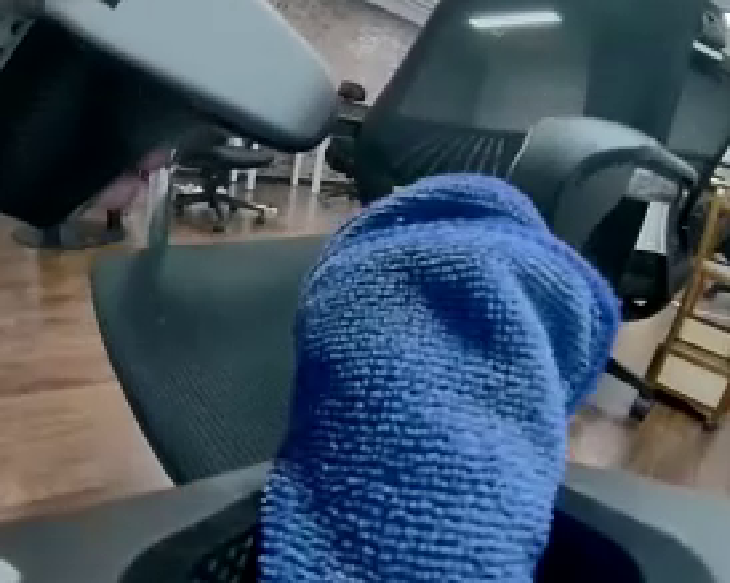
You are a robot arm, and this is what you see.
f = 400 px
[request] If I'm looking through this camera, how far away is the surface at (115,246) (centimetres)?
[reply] 174.7 cm from the camera.
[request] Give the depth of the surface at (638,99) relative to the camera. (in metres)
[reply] Estimated at 0.362 m.
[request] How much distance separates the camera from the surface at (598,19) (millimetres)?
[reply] About 422 mm.
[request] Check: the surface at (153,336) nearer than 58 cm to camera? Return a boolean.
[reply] True
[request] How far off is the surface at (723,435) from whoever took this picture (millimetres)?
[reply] The surface at (723,435) sits about 940 mm away.
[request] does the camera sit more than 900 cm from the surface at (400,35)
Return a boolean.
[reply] False
